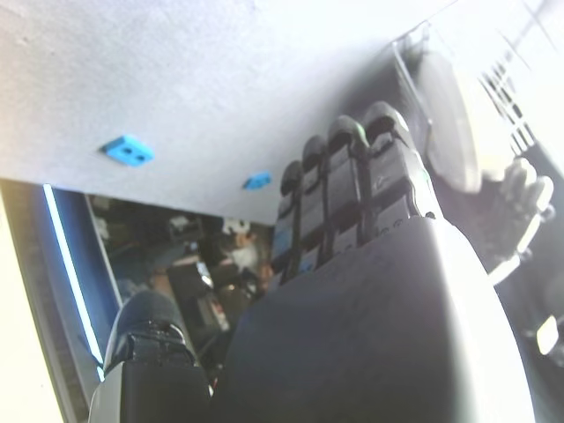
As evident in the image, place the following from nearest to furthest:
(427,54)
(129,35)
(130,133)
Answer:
(129,35), (130,133), (427,54)

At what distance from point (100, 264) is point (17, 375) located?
21.5cm

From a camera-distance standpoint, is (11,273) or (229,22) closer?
(229,22)

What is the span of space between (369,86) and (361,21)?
12.2 centimetres

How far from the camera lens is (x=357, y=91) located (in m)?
0.383

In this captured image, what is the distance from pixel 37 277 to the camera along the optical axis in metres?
0.429

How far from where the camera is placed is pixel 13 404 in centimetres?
34.3

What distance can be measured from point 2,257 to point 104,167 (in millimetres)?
260

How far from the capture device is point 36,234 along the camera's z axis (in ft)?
1.478

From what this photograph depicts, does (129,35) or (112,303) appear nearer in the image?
(129,35)

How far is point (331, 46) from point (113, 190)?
0.299 m

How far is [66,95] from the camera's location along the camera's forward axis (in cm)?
20.9

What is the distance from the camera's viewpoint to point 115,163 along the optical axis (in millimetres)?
307

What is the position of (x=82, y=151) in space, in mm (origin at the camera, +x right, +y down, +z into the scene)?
(-204, -69, 268)

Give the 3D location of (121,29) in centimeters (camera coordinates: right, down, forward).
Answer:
(-11.6, -12.6, 18.4)

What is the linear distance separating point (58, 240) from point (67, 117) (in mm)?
354

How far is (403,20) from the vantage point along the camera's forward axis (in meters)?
0.292

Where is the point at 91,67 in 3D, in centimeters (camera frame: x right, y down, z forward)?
(-14.6, -10.9, 19.8)

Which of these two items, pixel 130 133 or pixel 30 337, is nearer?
pixel 130 133

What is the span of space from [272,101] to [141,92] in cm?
13.7

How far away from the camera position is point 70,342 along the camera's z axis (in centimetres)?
43.1

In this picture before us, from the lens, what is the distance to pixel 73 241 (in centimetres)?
50.8

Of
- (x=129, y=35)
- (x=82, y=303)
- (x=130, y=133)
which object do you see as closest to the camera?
(x=129, y=35)
